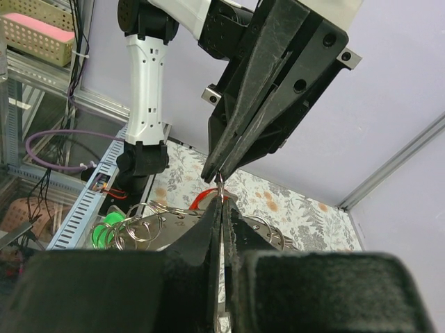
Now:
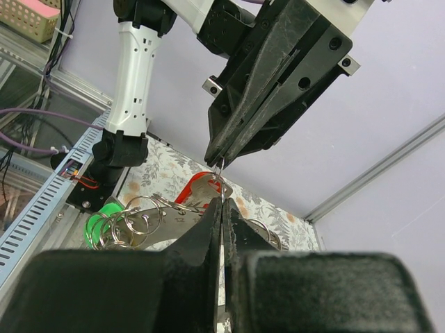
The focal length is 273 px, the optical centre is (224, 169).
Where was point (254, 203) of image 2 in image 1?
[283, 196]
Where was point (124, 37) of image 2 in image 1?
[131, 51]
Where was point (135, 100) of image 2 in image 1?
[149, 110]
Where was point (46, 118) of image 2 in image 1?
[74, 137]
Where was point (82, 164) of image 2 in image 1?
[110, 177]
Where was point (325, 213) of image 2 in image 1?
[359, 199]
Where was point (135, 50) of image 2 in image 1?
[144, 61]
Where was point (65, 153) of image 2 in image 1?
[94, 168]
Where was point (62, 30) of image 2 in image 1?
[78, 51]
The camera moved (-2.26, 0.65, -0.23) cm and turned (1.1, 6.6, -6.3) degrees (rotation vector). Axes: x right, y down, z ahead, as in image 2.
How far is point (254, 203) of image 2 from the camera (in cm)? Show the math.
Match in image 1: (283, 196)
Lens distortion: small
With the camera's turn undone = (283, 196) rotated by (-1.1, -6.6, 6.3) degrees = (247, 205)
Parallax in x = 247 - 254 = -7 px, too small to triangulate
Estimated depth ≈ 89.7 cm
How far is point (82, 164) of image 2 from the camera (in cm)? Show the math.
Match in image 1: (110, 177)
Lens distortion: small
With the camera's turn undone = (110, 177) rotated by (-1.1, -6.6, 6.3) degrees = (71, 168)
Parallax in x = 71 - 82 = -11 px
Pixels from centre = 71 - 224 = -153 px
Depth = (focal length * move right - pixels from centre * move ahead) / parallax = (273 * (-2.26) - (-153) * (-0.23)) / (-11) = (-616.98 - 35.19) / (-11) = -652.17 / (-11) = 59.3 cm
